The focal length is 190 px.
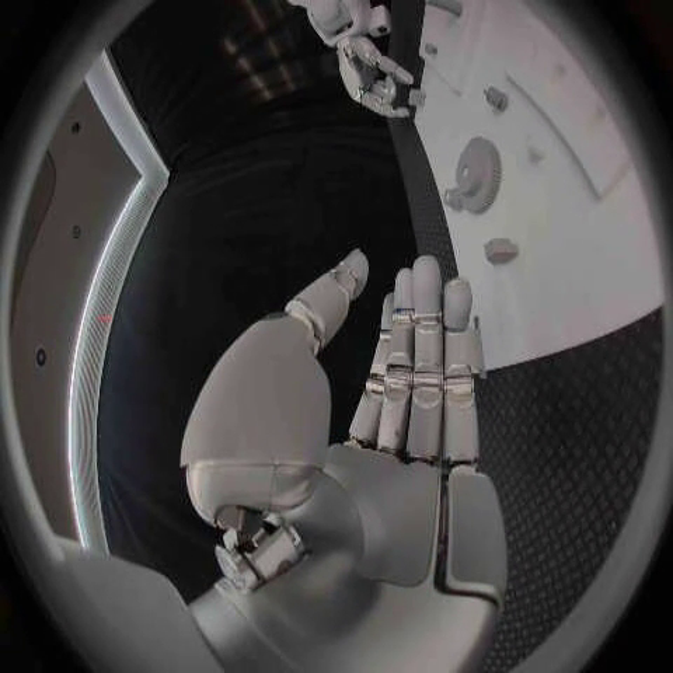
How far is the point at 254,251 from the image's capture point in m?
0.688

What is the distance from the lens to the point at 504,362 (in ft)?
0.431

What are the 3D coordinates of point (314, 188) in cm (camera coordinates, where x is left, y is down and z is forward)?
(11.4, -53.2, 74.8)

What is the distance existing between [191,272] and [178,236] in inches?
13.16

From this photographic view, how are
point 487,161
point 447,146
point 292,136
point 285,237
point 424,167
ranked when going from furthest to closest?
point 292,136
point 285,237
point 424,167
point 447,146
point 487,161

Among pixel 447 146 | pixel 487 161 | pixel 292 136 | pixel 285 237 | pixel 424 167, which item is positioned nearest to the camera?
pixel 487 161

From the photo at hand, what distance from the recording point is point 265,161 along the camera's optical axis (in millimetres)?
873

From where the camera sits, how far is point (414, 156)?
1.030 feet

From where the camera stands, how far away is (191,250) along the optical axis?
0.738 meters

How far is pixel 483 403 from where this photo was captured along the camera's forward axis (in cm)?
16.4

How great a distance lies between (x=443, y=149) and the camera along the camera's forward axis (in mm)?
192

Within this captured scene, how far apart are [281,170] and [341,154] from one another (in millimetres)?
319

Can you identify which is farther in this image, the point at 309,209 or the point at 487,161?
the point at 309,209

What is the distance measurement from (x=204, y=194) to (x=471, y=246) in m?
1.374

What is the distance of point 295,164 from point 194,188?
77.2 cm

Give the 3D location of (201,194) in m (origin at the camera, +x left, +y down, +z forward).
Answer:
(0.878, -0.725, 0.879)

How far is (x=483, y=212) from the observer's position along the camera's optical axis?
0.465 feet

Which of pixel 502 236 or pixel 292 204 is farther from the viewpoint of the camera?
pixel 292 204

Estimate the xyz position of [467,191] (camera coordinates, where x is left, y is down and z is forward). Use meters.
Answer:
(-0.122, -0.112, 0.138)

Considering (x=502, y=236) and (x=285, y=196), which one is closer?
(x=502, y=236)

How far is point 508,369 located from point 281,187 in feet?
3.255

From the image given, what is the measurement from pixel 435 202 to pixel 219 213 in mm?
1016

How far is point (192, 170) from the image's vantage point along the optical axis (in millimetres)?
998
